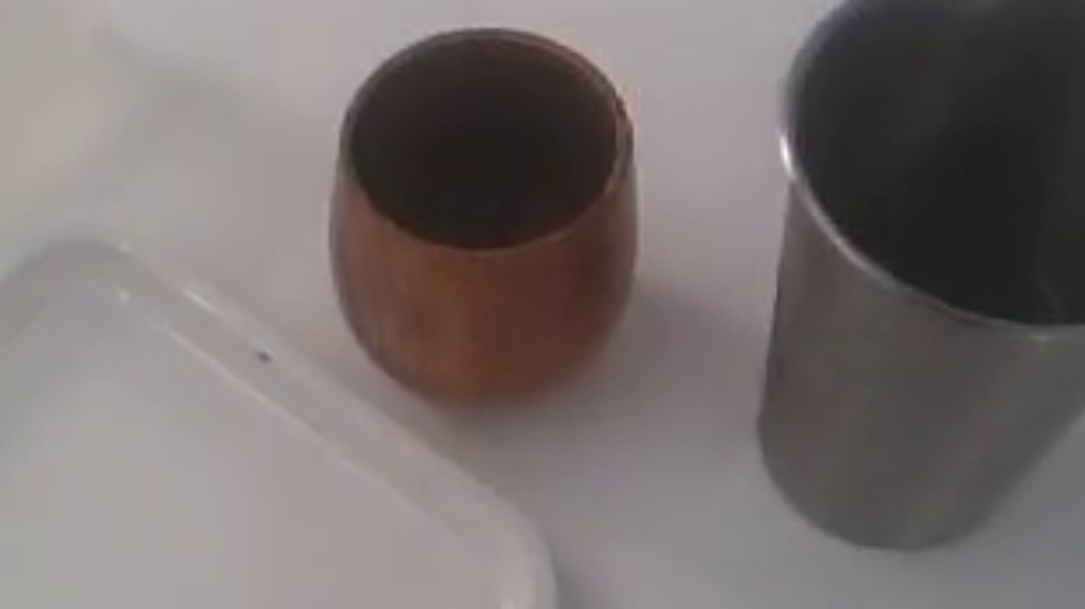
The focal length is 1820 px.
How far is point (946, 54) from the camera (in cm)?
38.0
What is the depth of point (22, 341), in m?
0.467
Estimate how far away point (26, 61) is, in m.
0.472
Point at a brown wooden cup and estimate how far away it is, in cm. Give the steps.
Location: (484, 197)
Edges: (484, 29), (484, 400)
Apparent size = 400 − 29 = 371 px
Physical size ≈ 8.6 cm
Distance = focal length × physical size ÷ apparent size = 1820 × 8.6 ÷ 371 = 42.2 cm
